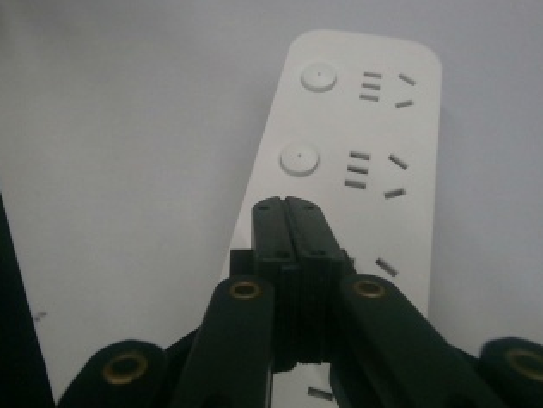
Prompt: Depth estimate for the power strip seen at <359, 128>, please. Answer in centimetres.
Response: Somewhere near 15.3 centimetres.

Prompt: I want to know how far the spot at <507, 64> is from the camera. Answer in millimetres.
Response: 213 millimetres from the camera.

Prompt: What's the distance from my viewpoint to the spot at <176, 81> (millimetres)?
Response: I'd say 207 millimetres.

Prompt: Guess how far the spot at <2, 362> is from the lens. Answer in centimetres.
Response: It's 18.0 centimetres away.

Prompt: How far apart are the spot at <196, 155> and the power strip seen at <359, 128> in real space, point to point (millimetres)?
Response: It's about 80 millimetres.

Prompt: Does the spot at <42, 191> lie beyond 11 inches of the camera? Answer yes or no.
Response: no

